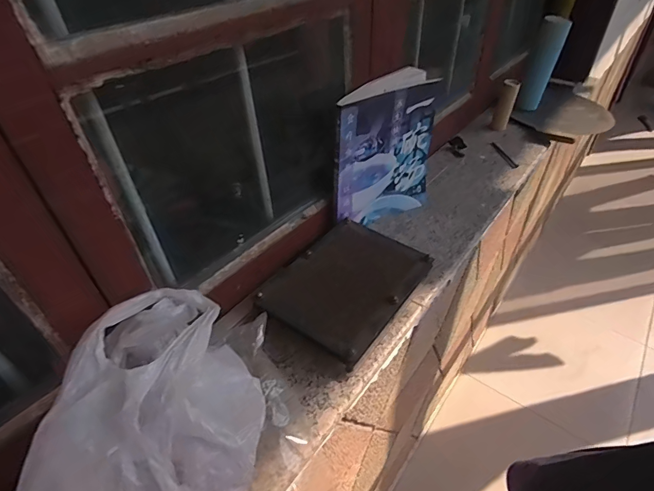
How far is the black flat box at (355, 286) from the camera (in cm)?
51.0
